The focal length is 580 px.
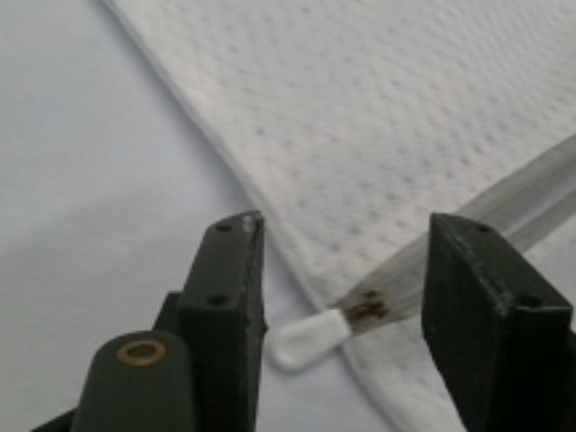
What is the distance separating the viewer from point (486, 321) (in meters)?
0.08

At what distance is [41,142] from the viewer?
0.14m

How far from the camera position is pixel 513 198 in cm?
18.9

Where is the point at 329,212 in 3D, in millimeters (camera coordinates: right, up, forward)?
(11, 1, 160)

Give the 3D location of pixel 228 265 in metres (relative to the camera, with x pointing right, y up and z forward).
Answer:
(-0.009, -0.007, 0.085)

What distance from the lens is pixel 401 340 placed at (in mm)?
151

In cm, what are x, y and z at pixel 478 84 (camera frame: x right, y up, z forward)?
(6.6, 4.6, 20.4)

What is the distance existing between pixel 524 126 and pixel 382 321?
0.10 metres

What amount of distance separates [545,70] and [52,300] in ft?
0.62

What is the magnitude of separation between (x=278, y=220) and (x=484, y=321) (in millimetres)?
82

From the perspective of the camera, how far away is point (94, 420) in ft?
0.19

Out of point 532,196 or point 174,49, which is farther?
point 532,196

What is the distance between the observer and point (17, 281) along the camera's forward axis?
124 mm

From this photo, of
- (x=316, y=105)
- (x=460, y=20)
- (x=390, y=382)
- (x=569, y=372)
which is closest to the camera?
(x=569, y=372)

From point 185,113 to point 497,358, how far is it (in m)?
0.11

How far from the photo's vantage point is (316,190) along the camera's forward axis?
0.16 m

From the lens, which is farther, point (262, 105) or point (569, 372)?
point (262, 105)

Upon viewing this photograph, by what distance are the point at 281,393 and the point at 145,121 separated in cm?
7.7

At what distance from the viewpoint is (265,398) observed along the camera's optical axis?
0.13 metres

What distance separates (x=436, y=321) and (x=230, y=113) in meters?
0.09

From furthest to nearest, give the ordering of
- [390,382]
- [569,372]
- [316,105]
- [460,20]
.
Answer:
[460,20]
[316,105]
[390,382]
[569,372]

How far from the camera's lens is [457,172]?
7.25 inches

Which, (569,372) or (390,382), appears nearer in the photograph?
(569,372)
